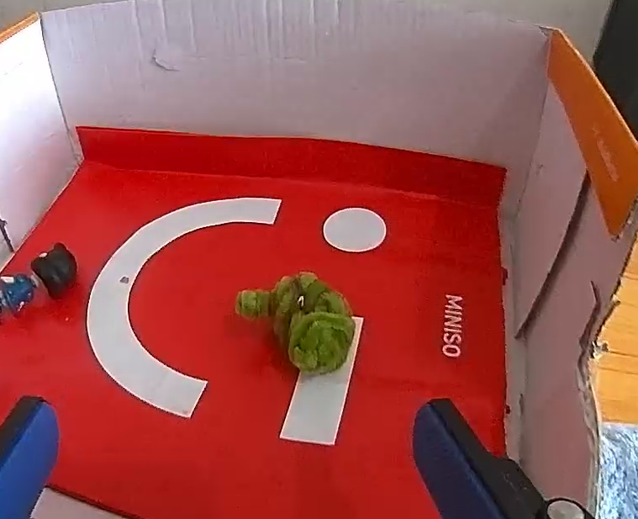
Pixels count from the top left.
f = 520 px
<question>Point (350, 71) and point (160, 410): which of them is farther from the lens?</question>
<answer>Point (350, 71).</answer>
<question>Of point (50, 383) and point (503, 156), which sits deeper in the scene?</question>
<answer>Point (503, 156).</answer>
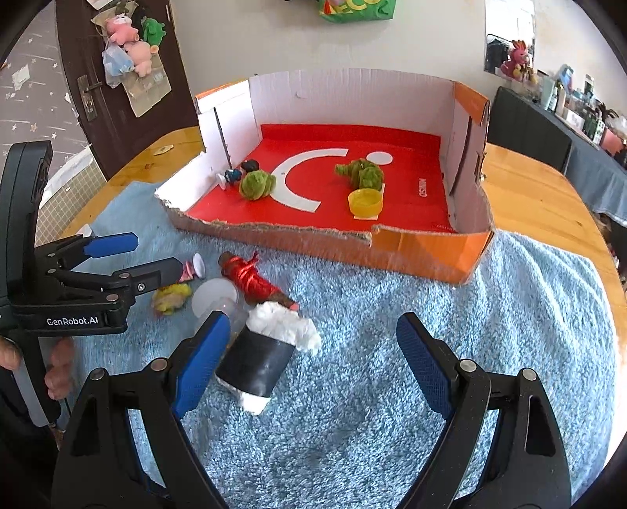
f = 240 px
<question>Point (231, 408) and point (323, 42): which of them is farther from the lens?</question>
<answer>Point (323, 42).</answer>
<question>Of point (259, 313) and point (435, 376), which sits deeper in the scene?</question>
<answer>Point (259, 313).</answer>
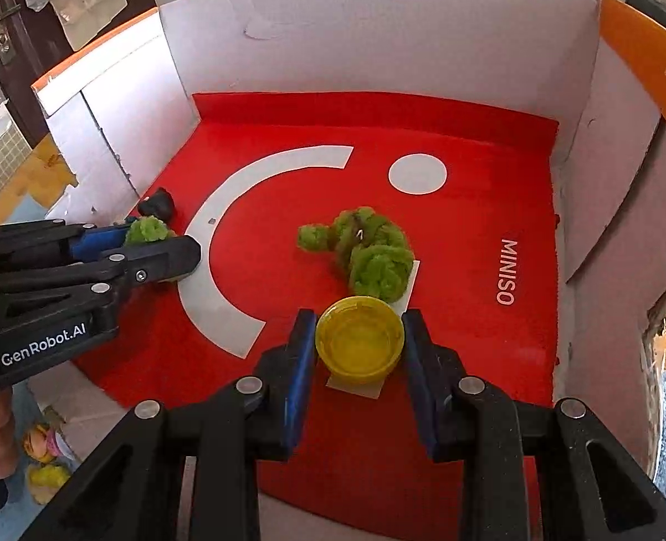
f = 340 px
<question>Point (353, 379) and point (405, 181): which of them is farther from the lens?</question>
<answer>Point (405, 181).</answer>
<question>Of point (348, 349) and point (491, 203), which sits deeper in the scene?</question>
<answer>Point (491, 203).</answer>
